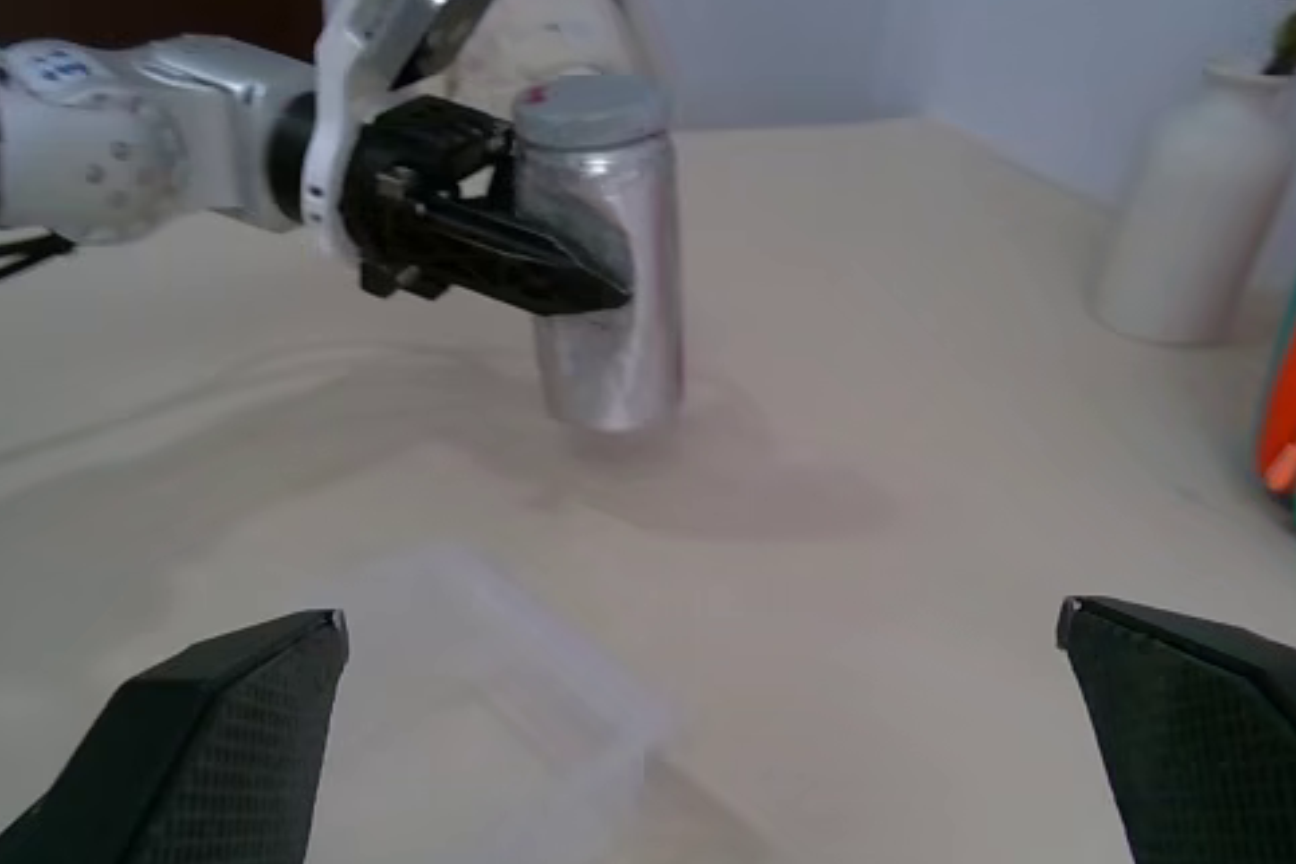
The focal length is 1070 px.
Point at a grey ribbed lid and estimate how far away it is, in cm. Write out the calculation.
Pixel: (586, 111)
Edge pixels: (513, 112), (666, 112)
Size in pixels = 666 − 513 = 153 px
True size ≈ 5.1 cm
Depth = focal length × true size / size in pixels = 1070 × 5.1 / 153 = 35.7 cm
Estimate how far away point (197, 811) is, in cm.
6.8
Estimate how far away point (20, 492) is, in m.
0.427
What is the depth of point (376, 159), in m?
0.358
